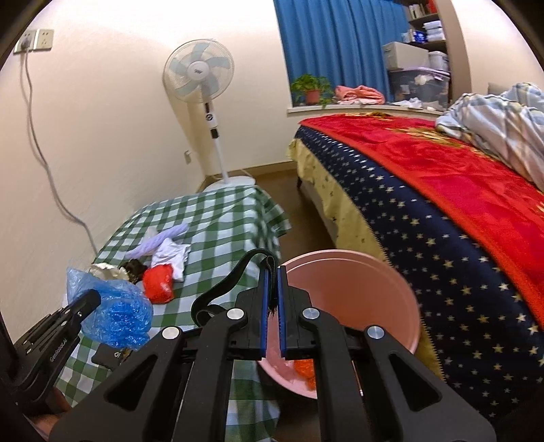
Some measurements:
When the point at x=435, y=294 and the point at x=279, y=94 are compared by distance to the camera, the closer is the point at x=435, y=294.
The distance between the lens and the point at x=177, y=367 is 2.2 inches.
Seen from the camera, the point at x=254, y=191 lies further off than the point at x=131, y=278 by about 9.5 inches.
In this image, the depth of the point at x=192, y=101 is roughly 44.0 inches.
The camera depth at the point at x=318, y=256 is 14.2 inches.
Taking depth into account, the point at x=318, y=256 and the point at x=435, y=294 are 8.3 inches apart.
